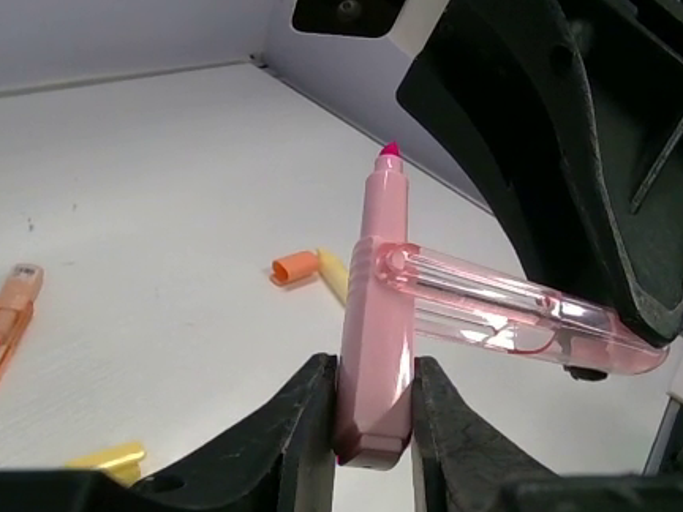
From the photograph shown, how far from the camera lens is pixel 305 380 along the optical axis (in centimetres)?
12.3

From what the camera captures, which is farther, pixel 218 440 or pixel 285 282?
pixel 285 282

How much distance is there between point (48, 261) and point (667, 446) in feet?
1.76

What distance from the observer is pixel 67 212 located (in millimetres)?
545

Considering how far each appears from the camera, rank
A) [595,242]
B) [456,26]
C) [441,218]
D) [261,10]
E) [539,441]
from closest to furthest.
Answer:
[595,242] → [456,26] → [539,441] → [441,218] → [261,10]

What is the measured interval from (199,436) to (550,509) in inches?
15.74

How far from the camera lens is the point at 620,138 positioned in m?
0.17

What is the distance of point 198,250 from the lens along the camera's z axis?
55.4cm

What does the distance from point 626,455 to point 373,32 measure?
1.420ft

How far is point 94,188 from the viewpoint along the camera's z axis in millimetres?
582

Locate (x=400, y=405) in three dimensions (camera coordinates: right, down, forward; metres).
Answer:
(0.011, 0.029, 0.117)

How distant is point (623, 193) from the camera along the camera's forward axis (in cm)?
15.7

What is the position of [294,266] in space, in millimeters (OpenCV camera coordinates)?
(-40, 10, 549)

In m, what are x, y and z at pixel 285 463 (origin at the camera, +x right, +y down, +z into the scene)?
(-0.008, 0.029, 0.085)

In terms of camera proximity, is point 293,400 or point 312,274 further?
point 312,274

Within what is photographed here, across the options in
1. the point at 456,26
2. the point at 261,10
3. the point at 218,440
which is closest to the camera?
the point at 218,440

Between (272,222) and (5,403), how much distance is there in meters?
0.30

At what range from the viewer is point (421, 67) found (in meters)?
0.21

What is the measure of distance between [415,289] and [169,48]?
31.93 inches

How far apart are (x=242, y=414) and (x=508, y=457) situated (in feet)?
1.20

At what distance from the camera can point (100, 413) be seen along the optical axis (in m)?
0.40

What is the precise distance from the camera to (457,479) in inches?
2.81

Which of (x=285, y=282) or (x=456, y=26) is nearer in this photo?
(x=456, y=26)
